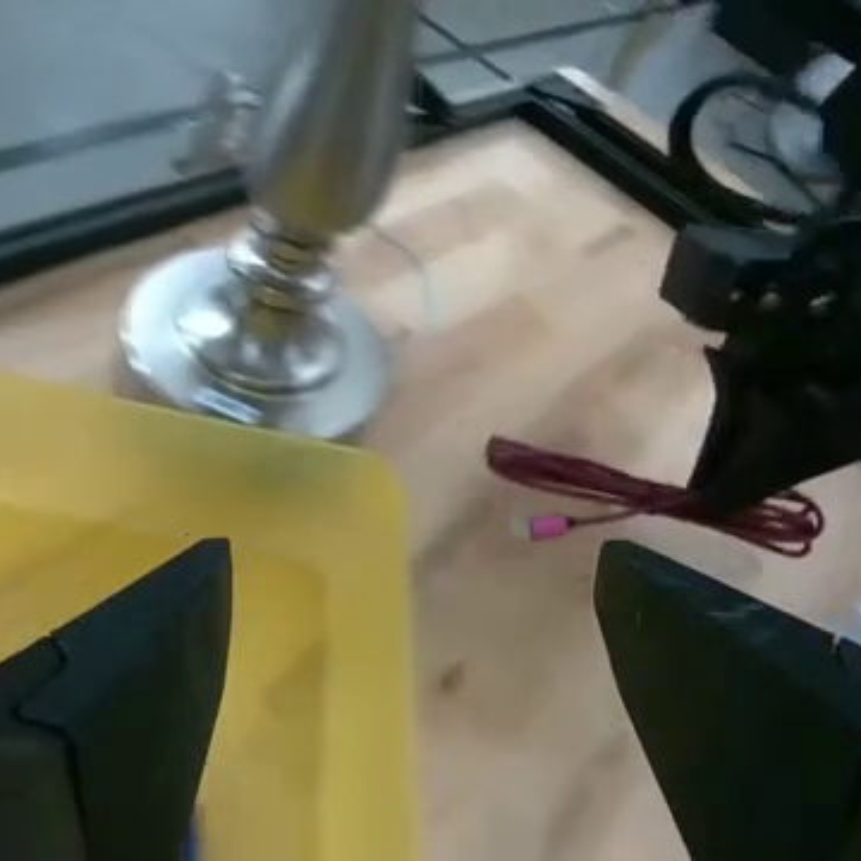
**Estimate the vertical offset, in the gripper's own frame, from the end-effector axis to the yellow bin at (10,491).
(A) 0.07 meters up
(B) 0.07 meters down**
(B) 0.07 meters down

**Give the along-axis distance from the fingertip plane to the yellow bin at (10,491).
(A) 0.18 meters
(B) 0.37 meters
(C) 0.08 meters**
(A) 0.18 meters

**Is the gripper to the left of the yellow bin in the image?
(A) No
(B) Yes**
(A) No

